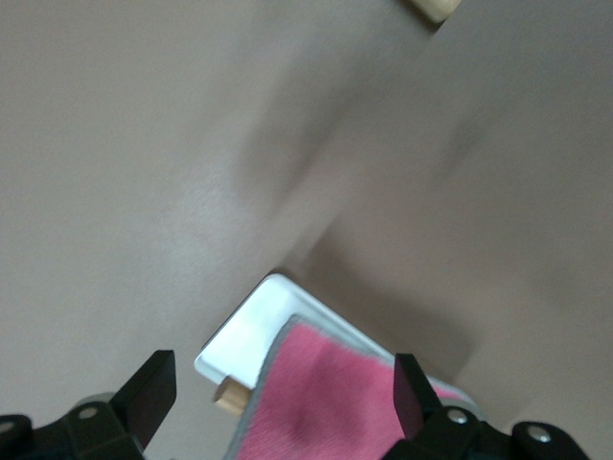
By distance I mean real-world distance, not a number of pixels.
**Please estimate how far pixel (404, 110) lies from pixel (293, 382).**
0.178 m

**nearer the camera? pixel (367, 200) or the crimson-pink cloth at (329, 407)**
The crimson-pink cloth at (329, 407)

**What is the true 3D distance from pixel (340, 121) to pixel (328, 160)?**
0.026 m

**Find a white tray. Give the pixel, then the depth in m.**
(252, 330), 0.283 m

